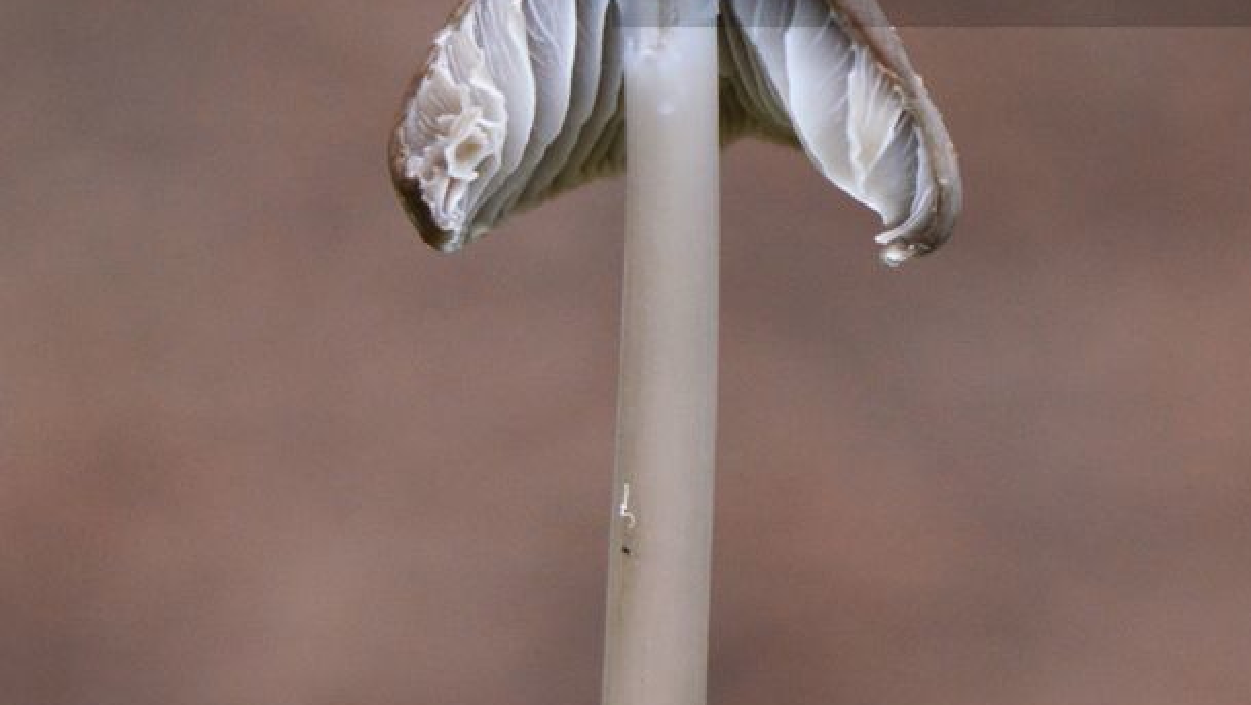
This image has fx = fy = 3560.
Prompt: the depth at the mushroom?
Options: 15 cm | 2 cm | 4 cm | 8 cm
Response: 15 cm

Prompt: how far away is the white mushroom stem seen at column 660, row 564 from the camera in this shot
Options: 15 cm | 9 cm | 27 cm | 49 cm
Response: 15 cm

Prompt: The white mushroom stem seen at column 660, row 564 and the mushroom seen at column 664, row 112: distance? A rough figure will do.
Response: 2 cm

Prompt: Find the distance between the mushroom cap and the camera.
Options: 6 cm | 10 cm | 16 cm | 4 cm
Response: 16 cm

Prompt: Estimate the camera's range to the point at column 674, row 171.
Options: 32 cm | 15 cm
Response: 15 cm

